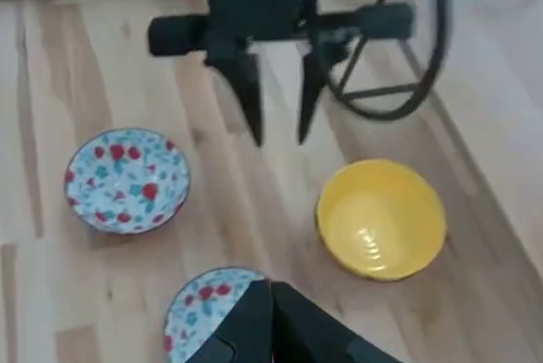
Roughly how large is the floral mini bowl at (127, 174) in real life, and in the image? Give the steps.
Real size ≈ 12.0 cm
Opposite edges: (66, 181), (189, 181)
Size in the image = 189 - 66 = 123 px
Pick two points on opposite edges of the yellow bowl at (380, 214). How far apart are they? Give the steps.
Real size ≈ 12.0 cm
Opposite edges: (338, 171), (423, 267)
Size in the image = √((423 - 338)² + (267 - 171)²) = 128 px
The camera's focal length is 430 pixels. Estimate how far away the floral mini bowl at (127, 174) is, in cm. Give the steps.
Depth = focal length · real size / size in the image = 430 · 12.0 / 123 = 42.0 cm
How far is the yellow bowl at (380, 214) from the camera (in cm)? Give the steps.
Depth = focal length · real size / size in the image = 430 · 12.0 / 128 = 40.3 cm
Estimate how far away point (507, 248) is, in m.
0.49
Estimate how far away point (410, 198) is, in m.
0.43
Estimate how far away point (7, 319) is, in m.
0.40
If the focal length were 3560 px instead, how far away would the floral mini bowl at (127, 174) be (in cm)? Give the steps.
Depth = focal length · real size / size in the image = 3560 · 12.0 / 123 = 347.3 cm
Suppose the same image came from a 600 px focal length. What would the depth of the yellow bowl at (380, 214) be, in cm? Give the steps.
Depth = focal length · real size / size in the image = 600 · 12.0 / 128 = 56.2 cm
